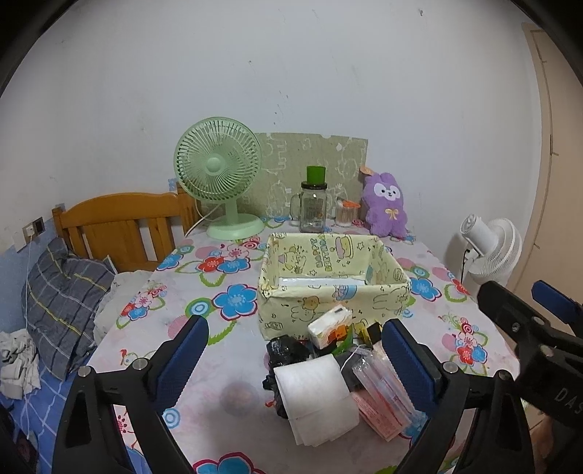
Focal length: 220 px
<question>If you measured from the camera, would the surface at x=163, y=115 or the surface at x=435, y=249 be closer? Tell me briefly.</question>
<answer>Closer: the surface at x=163, y=115</answer>
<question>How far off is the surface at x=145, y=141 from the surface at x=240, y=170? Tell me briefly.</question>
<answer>Estimated: 19.0 inches.</answer>
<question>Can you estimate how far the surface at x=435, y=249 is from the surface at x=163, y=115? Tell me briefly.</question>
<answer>About 46.7 inches, straight-line.</answer>
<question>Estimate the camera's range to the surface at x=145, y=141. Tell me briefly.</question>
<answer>Approximately 23.9 inches.</answer>
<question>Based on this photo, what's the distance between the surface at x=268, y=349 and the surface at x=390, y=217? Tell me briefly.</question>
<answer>About 21.1 inches, straight-line.</answer>
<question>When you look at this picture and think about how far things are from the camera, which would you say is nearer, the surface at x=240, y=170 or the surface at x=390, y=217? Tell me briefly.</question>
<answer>Going with the surface at x=240, y=170.</answer>
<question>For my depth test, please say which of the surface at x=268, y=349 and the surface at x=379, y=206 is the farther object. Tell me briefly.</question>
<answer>The surface at x=379, y=206 lies farther out.</answer>
